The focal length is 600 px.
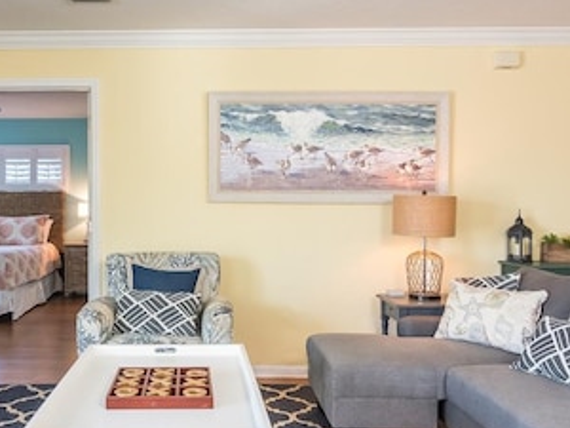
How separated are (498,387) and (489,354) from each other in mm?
521

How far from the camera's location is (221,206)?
4.27 m

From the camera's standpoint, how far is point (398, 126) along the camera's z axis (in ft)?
14.5

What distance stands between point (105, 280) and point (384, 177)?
82.2 inches

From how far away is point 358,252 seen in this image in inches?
173

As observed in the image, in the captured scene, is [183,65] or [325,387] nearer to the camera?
[325,387]

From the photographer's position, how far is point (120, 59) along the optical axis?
13.6 ft

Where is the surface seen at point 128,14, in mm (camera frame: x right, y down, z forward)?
(-1007, -1273, 3758)

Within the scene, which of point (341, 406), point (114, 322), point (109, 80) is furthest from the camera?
point (109, 80)

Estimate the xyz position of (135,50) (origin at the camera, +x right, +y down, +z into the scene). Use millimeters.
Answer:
(-1062, -1155, 4166)

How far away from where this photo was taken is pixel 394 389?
9.21 ft

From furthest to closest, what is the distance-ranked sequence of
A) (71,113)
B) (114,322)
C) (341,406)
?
(71,113)
(114,322)
(341,406)

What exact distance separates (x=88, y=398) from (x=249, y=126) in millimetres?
2538

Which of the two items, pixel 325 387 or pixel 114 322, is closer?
pixel 325 387

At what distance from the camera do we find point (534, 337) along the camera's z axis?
288 cm

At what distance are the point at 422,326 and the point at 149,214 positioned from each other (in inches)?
76.6

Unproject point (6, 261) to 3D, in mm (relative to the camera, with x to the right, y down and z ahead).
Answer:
(-2837, 483, 5781)

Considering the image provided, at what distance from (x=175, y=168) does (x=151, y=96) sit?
1.77 ft

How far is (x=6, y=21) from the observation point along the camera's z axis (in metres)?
3.75

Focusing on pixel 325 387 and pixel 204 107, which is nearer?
pixel 325 387

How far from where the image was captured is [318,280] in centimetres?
436

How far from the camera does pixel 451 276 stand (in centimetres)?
449

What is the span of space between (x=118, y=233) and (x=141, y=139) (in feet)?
2.24
